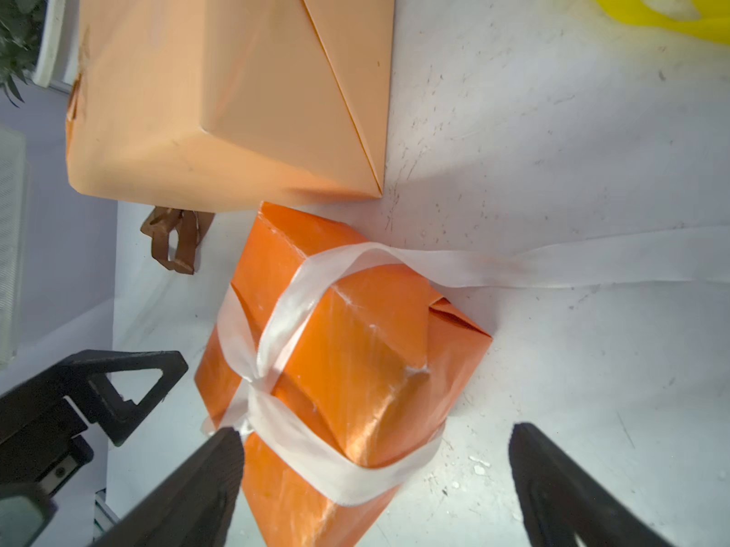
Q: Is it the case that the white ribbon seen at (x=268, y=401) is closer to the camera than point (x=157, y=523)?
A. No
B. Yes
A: A
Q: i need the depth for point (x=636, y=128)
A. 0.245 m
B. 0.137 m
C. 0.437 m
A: B
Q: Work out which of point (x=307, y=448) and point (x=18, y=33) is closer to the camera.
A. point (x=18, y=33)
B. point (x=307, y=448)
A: B
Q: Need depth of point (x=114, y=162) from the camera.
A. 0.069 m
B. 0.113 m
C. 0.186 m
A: C
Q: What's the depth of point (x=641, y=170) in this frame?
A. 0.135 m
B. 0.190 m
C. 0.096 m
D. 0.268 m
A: A
